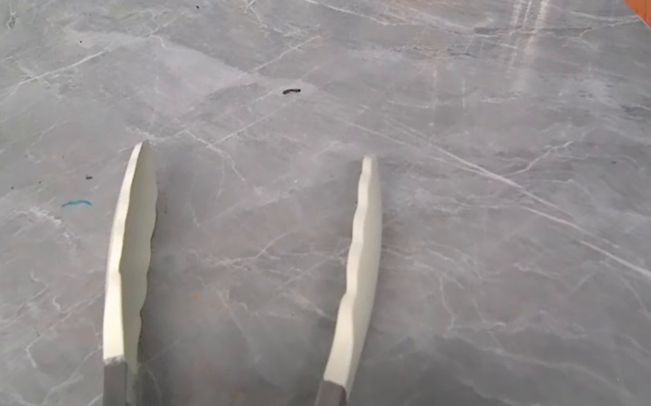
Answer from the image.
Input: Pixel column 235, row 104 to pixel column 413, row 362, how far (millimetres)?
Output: Straight line: 148 millimetres.
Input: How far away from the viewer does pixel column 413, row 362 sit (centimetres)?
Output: I'd say 19.4 centimetres.
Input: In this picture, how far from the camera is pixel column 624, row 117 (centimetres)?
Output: Somewhere near 27.3 centimetres.
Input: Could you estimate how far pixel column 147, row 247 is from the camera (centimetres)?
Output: The depth is 21.4 centimetres.
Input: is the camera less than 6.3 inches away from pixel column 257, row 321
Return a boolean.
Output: False
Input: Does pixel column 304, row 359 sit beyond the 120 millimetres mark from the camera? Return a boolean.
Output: True
